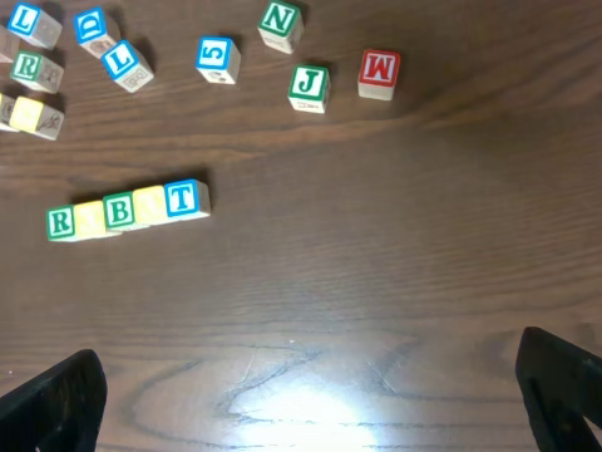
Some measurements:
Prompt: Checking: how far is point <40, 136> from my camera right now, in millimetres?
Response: 417 millimetres

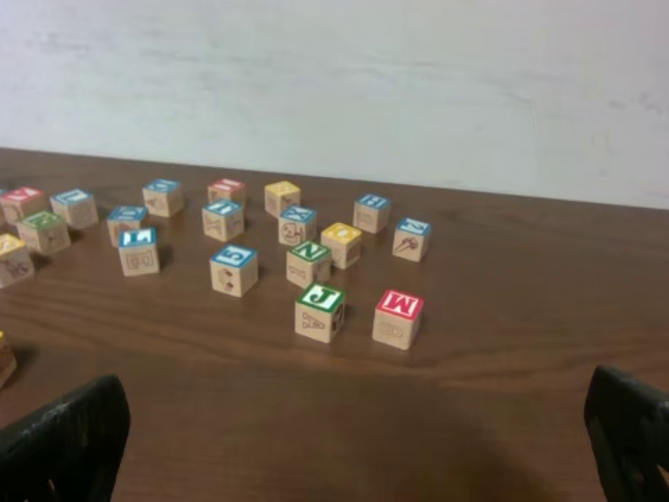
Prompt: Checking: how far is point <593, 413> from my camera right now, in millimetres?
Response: 92 millimetres

